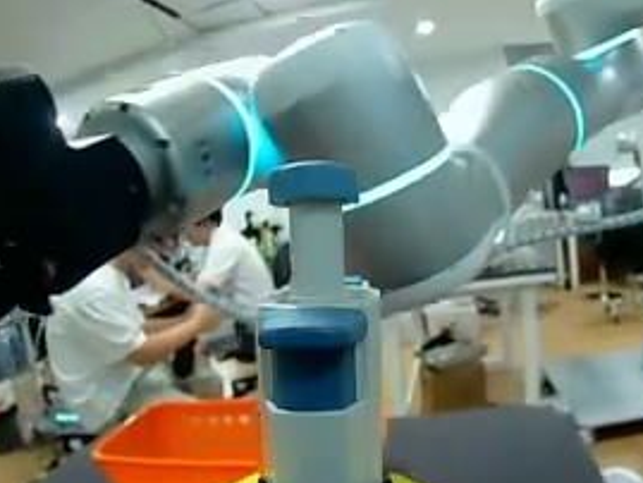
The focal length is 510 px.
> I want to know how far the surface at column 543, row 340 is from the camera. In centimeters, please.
Roughly 315.3 cm.
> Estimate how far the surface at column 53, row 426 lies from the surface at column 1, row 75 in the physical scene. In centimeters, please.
That's roughly 289.9 cm.
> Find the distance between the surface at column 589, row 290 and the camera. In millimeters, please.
Depth: 4276 mm.
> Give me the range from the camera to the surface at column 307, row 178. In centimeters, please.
The depth is 9.7 cm.
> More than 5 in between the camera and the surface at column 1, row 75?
Yes
